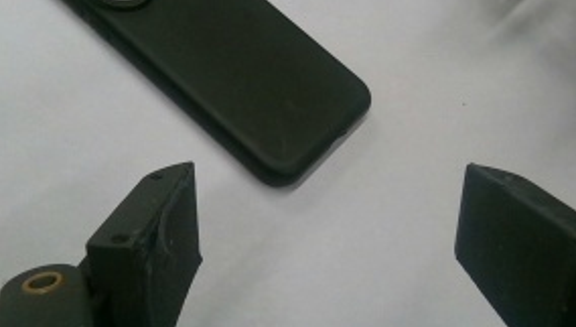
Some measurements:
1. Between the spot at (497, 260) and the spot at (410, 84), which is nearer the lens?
The spot at (497, 260).
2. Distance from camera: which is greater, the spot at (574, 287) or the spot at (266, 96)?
The spot at (266, 96).
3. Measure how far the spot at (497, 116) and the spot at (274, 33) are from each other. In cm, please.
13.8 cm.
